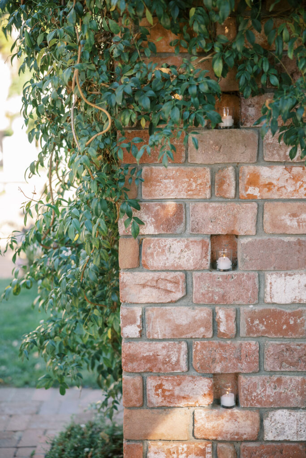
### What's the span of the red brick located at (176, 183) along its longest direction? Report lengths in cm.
The physical length of the red brick located at (176, 183) comes to roughly 20.3 centimeters.

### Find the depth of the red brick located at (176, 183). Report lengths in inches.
From the viewpoint of this photo, the red brick located at (176, 183) is 73.5 inches away.

